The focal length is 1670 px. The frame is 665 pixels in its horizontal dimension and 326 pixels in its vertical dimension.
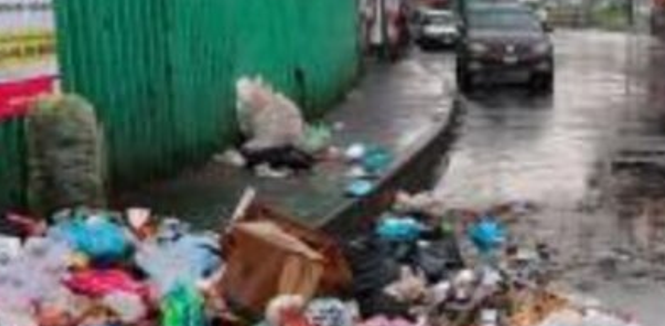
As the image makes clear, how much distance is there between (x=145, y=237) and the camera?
9.61 m

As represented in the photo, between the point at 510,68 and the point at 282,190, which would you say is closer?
the point at 282,190

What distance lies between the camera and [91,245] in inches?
350

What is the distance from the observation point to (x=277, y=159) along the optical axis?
1540cm

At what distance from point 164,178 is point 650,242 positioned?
4.41m

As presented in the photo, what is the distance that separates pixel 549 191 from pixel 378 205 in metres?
1.86

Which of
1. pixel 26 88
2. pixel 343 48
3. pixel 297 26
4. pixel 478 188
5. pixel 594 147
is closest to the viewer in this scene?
pixel 26 88

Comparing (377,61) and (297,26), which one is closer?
(297,26)

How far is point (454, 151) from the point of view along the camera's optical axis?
64.1 feet

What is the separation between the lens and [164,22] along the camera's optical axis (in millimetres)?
14379

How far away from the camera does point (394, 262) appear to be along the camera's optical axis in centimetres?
954

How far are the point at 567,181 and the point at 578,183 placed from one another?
6.7 inches

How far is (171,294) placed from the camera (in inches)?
312

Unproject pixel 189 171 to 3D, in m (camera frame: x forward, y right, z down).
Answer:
(14.86, -1.26, 0.08)

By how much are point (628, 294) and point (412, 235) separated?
192cm

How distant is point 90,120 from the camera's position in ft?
35.6

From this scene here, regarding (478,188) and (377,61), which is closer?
(478,188)

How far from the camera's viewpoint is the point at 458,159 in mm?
18428

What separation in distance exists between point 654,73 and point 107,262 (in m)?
30.3

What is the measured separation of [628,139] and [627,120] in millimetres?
3196

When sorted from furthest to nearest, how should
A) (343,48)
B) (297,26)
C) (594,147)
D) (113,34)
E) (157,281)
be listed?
1. (343,48)
2. (297,26)
3. (594,147)
4. (113,34)
5. (157,281)

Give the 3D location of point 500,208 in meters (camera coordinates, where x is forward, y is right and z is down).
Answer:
(13.91, 1.40, 0.38)

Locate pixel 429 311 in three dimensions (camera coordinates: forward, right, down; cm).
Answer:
(886, 51, 79)
